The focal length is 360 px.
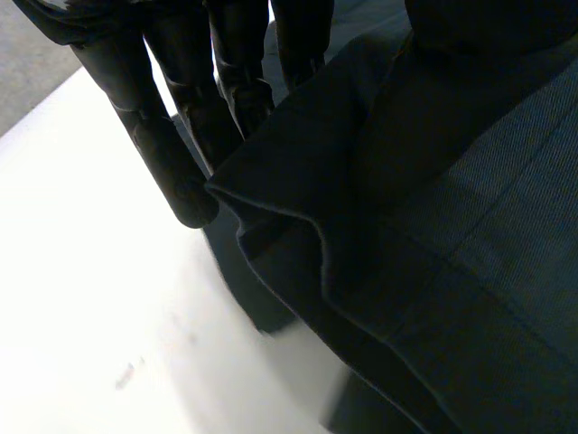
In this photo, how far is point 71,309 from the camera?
0.933 ft

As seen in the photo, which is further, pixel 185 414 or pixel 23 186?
pixel 23 186

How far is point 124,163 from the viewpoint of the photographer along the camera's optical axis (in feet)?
1.249

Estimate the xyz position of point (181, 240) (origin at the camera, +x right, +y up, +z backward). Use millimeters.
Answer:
(-85, -16, -277)

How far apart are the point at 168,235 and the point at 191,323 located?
85mm

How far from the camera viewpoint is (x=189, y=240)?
0.274m

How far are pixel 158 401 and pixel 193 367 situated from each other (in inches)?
1.12

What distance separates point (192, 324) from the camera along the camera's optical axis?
0.757 ft

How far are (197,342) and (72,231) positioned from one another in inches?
8.19

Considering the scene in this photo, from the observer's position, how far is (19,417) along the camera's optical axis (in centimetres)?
24.6

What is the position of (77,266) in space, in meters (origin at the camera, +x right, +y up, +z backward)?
(-0.189, -0.041, -0.313)

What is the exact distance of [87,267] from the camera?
306 mm

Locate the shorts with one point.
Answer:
[452, 272]

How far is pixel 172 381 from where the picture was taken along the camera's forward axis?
0.702 feet

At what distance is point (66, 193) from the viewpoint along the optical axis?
39.4 centimetres

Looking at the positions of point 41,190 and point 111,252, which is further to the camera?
point 41,190

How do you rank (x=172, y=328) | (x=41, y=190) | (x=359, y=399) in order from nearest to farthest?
(x=359, y=399)
(x=172, y=328)
(x=41, y=190)

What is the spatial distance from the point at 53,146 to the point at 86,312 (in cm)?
31.6
